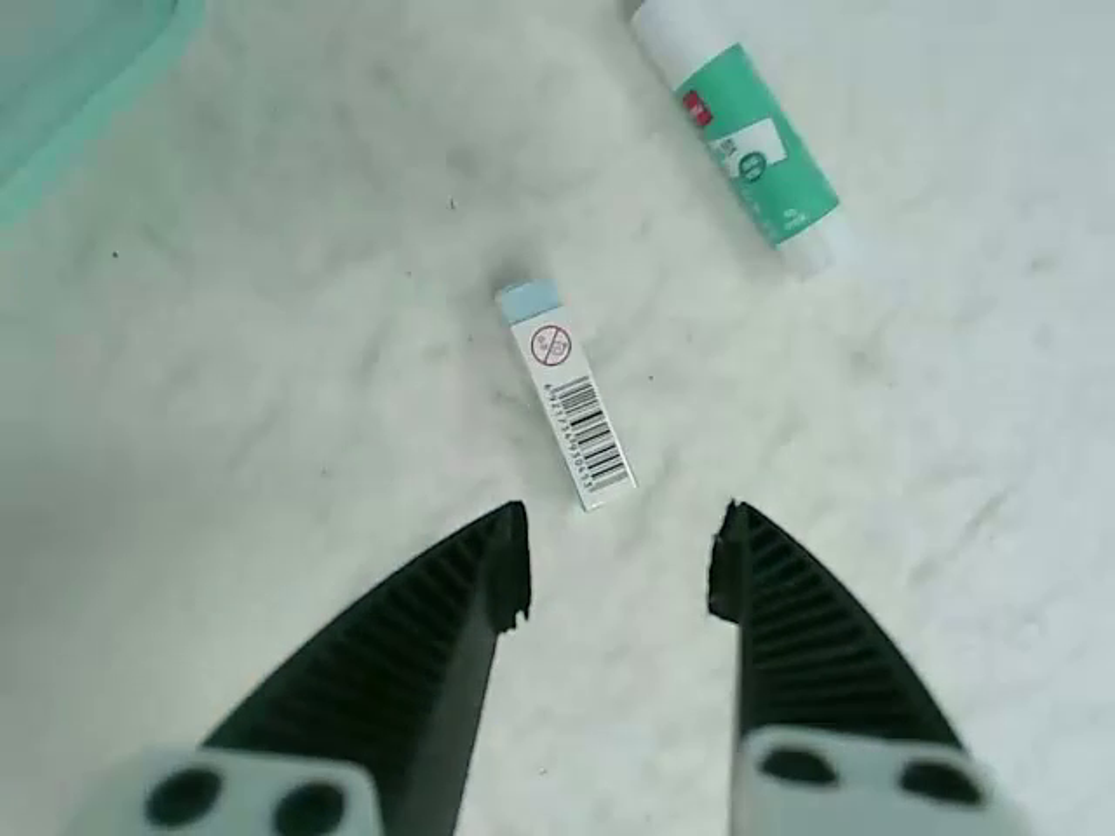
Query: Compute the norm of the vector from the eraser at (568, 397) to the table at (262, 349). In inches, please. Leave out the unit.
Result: 3.1
